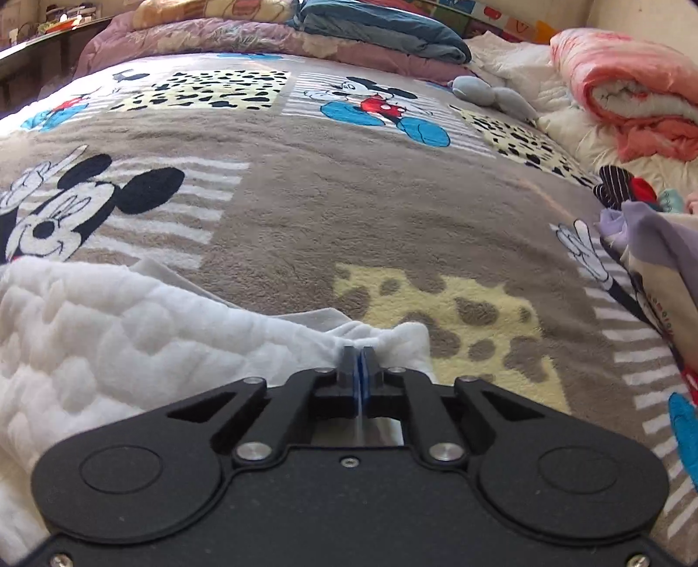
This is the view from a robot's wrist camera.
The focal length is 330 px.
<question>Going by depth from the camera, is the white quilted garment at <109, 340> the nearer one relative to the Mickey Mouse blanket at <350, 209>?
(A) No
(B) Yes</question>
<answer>(B) Yes</answer>
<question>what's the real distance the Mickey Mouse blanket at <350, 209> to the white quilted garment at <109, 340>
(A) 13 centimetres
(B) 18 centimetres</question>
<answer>(B) 18 centimetres</answer>
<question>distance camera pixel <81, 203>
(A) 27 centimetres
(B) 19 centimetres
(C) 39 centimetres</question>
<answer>(B) 19 centimetres</answer>
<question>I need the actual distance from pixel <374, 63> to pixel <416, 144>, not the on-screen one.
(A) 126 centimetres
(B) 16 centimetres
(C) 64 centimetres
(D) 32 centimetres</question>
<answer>(C) 64 centimetres</answer>
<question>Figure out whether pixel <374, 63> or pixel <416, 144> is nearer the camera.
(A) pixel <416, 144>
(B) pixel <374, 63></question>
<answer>(A) pixel <416, 144></answer>
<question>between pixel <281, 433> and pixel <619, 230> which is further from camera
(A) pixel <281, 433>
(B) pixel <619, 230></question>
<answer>(B) pixel <619, 230></answer>
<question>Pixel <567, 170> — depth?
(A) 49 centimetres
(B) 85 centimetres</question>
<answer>(A) 49 centimetres</answer>
